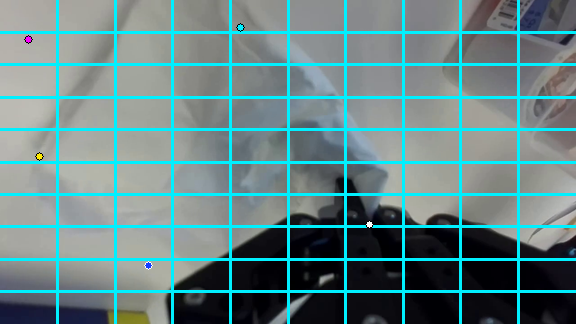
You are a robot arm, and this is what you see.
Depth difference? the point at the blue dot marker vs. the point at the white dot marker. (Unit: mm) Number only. 46
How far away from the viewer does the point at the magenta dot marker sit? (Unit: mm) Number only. 96
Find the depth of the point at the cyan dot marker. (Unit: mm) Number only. 122
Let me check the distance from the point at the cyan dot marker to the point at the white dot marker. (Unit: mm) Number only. 87
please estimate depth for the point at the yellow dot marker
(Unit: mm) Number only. 115
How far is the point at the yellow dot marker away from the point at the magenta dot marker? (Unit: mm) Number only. 41
